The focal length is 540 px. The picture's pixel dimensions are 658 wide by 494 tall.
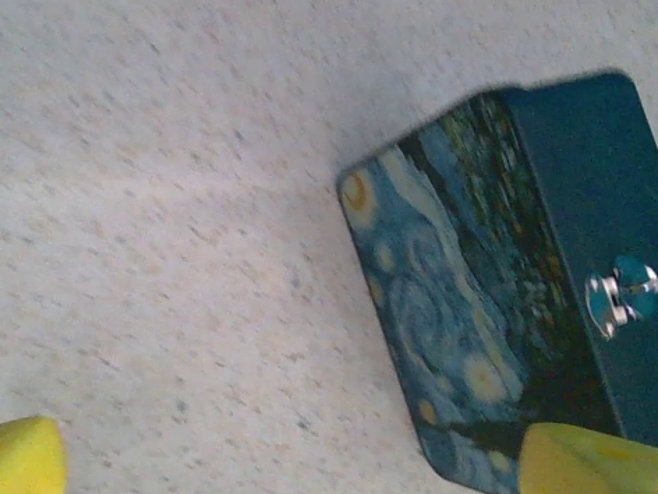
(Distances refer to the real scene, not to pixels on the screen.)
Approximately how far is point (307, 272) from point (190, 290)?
64 millimetres

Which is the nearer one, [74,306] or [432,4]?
[74,306]

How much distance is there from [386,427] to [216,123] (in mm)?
188

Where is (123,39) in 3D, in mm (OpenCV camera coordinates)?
(-105, -106, 269)

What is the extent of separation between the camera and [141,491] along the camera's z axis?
241 mm

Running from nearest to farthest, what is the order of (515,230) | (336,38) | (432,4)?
1. (515,230)
2. (336,38)
3. (432,4)

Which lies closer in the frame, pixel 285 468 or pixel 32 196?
pixel 32 196

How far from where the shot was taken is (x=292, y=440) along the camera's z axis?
0.902ft

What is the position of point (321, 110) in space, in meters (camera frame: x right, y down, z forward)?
(-0.005, -0.078, 0.312)

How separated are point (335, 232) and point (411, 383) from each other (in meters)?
0.091

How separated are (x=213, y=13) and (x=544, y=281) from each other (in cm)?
21.8

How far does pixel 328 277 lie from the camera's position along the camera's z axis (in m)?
0.298

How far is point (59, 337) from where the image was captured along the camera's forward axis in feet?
0.775

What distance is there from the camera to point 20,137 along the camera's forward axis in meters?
0.242

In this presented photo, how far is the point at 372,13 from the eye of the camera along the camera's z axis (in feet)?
1.109

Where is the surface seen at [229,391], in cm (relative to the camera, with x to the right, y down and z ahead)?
(-5.0, 7.2, 26.5)

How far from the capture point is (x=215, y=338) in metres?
0.267

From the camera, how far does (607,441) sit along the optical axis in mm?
85

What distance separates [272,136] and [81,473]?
0.192 metres

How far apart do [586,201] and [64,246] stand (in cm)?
22.0

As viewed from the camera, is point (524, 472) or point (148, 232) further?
point (148, 232)

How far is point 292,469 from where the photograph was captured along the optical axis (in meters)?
0.273

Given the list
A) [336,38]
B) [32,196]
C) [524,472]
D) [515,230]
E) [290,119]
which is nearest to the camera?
[524,472]
